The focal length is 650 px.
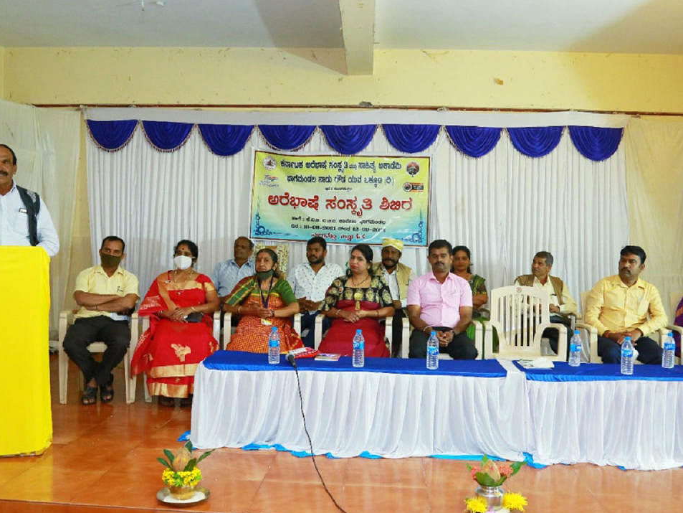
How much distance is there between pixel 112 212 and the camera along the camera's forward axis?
22.5 feet

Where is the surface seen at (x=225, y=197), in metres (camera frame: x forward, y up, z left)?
(6.78, 0.61, 1.21)

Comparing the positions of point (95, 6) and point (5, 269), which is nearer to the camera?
point (5, 269)

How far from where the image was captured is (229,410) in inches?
148

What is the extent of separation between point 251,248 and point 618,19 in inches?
155

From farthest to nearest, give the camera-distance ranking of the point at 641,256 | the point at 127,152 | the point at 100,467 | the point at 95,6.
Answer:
the point at 127,152, the point at 95,6, the point at 641,256, the point at 100,467

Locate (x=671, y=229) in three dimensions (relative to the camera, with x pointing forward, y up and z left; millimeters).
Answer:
(6627, 272, -3394)

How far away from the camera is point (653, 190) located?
6644mm

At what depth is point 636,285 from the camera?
486 centimetres

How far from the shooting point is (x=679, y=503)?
3035mm

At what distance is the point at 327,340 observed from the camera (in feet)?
15.7

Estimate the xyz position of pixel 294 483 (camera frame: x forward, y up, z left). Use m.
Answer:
(3.21, -1.13, 0.23)

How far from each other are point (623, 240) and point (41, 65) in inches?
250

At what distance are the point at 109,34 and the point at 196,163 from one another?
1507 millimetres

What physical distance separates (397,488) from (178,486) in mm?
1044

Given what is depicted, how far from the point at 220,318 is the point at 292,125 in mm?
2268

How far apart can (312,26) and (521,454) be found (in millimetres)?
4345

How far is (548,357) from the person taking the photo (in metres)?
4.60

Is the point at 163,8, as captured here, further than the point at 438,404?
Yes

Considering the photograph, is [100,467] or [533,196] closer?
[100,467]

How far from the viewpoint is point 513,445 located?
3583 mm

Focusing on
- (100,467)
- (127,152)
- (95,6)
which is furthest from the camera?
(127,152)

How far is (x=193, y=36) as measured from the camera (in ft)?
21.4
